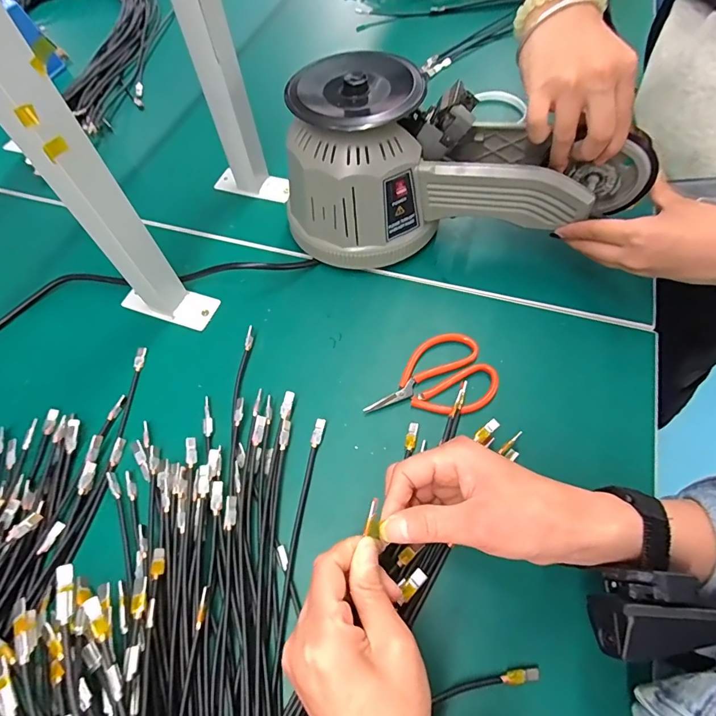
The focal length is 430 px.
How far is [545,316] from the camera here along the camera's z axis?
0.408 m

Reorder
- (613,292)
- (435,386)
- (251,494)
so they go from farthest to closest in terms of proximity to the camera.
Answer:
(613,292) > (435,386) > (251,494)

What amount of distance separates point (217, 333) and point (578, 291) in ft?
1.189

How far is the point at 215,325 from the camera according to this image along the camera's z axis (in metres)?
0.423

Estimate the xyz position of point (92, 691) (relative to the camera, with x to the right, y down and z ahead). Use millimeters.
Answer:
(-159, 200, 255)

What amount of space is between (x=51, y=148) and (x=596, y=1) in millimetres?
388

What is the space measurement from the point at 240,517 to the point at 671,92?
0.580m

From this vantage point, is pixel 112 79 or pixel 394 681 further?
pixel 112 79

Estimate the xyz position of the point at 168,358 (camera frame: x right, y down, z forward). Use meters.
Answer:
(-0.181, 0.001, 0.408)

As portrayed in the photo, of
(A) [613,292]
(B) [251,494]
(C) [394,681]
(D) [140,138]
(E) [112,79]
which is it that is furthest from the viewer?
(E) [112,79]

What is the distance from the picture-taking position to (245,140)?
46.1cm

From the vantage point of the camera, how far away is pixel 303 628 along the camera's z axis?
0.210 metres

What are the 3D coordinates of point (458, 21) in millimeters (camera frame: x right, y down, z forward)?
(169, -562, 713)

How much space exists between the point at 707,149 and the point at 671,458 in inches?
67.74

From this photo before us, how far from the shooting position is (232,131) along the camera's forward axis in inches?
17.71

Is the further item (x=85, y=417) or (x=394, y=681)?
(x=85, y=417)

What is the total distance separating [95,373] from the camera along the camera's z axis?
40.5 cm

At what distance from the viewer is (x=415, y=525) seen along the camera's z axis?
0.793 ft

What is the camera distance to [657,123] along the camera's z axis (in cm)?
45.6

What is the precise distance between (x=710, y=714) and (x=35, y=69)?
48.5 cm

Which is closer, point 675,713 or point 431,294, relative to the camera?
point 675,713

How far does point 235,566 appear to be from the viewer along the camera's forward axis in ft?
1.011

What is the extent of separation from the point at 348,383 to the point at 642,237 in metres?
0.260
